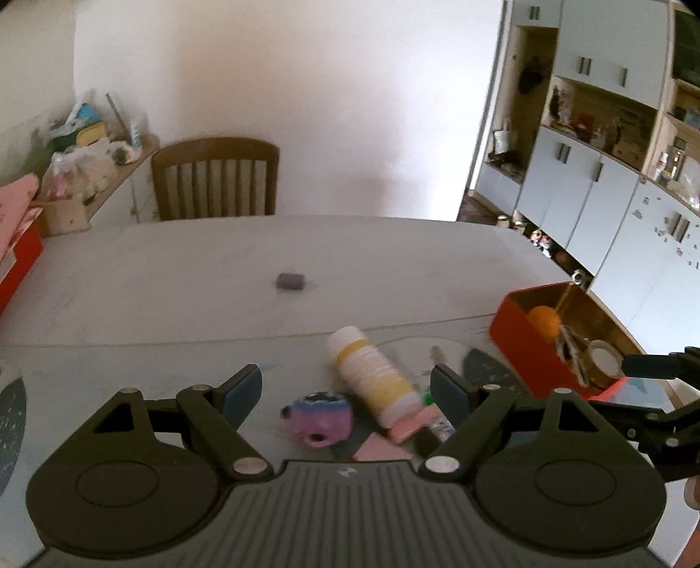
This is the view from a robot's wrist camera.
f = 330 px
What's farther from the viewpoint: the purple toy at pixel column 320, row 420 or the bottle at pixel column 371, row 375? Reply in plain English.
From the camera's viewpoint, the farther of the purple toy at pixel column 320, row 420 and the bottle at pixel column 371, row 375 is the bottle.
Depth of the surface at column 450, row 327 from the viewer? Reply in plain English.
Along the camera's viewing axis, the surface at column 450, row 327 is 417 mm out.
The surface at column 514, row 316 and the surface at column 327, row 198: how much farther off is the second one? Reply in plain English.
The distance from the camera to the surface at column 327, row 198 exceeds that to the surface at column 514, row 316 by 909 mm.
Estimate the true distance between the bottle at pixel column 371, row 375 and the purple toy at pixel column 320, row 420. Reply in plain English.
The straight-line distance between the bottle at pixel column 371, row 375 and the purple toy at pixel column 320, row 420 is 68 mm.
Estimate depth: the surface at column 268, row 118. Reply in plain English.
From the lens, the surface at column 268, row 118 is about 1020 mm away.
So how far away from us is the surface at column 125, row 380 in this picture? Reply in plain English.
Relative to the camera, the surface at column 125, row 380 sits at a depth of 286 mm.
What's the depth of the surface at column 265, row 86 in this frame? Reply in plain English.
From where the picture was taken, the surface at column 265, row 86 is about 941 mm away.
